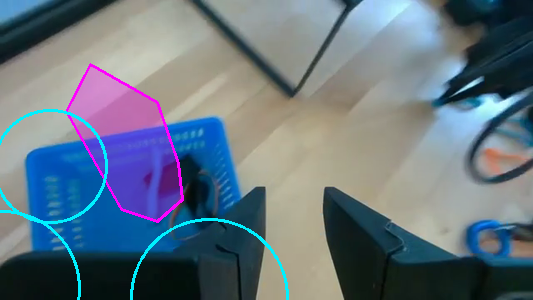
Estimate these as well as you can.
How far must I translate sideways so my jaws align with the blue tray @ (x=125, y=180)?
Should be 0.153 m left.
